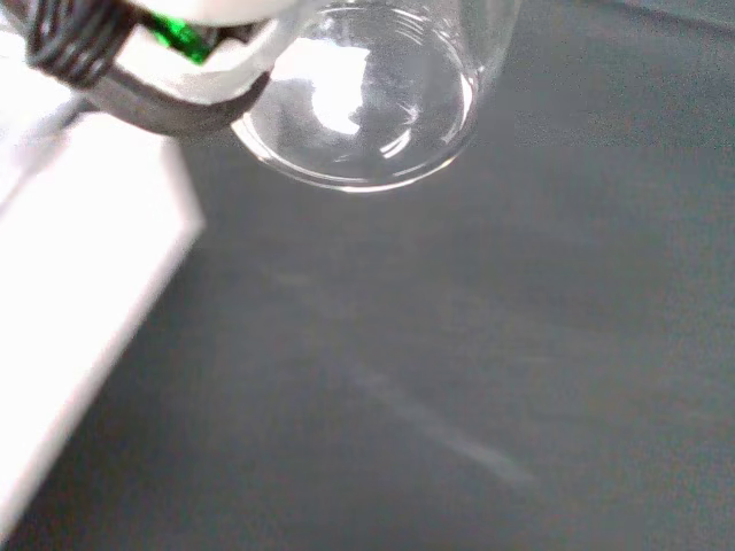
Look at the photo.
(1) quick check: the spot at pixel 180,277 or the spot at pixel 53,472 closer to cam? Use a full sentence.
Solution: The nearer to the camera, of the spot at pixel 180,277 and the spot at pixel 53,472, is the spot at pixel 53,472.
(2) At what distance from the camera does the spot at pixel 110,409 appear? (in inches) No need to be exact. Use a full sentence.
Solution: In this image, the depth of the spot at pixel 110,409 is roughly 9in.
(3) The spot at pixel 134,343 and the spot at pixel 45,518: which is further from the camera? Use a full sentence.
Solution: Out of the spot at pixel 134,343 and the spot at pixel 45,518, the one further from the camera is the spot at pixel 134,343.
